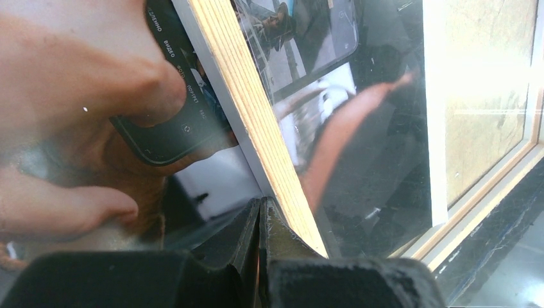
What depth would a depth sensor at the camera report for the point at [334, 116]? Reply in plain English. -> It's 169 mm away.
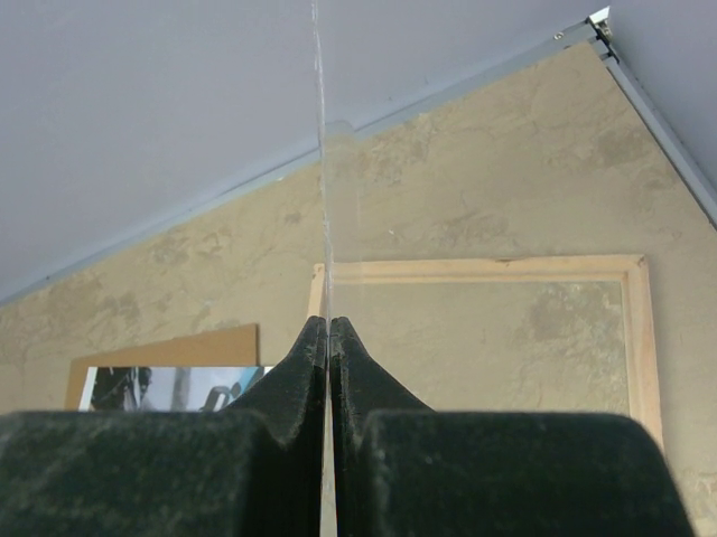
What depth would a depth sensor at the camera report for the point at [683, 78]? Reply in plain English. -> It's 487 mm away.
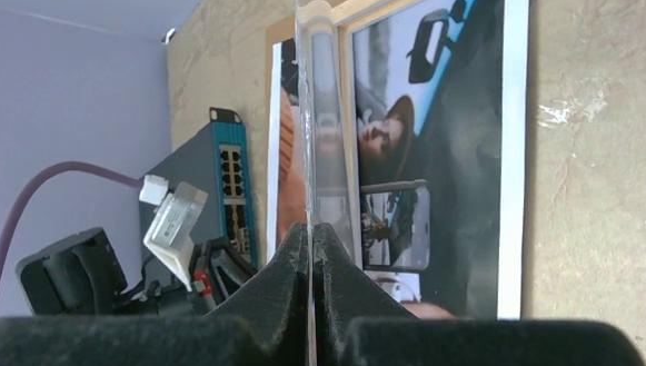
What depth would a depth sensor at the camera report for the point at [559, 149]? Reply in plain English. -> It's 287 mm away.
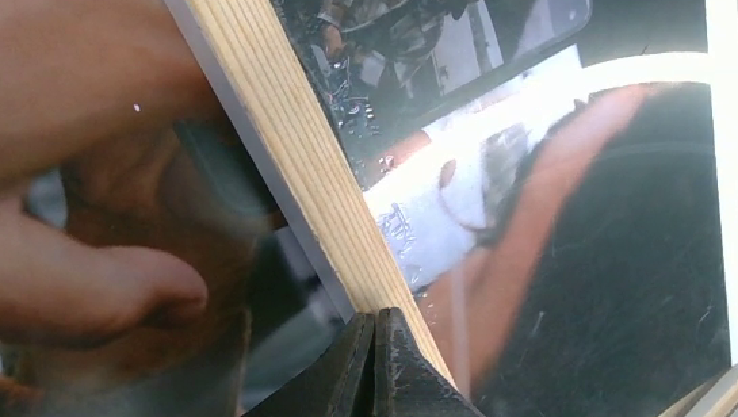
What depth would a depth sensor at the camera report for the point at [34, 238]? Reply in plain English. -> It's 132 mm away.
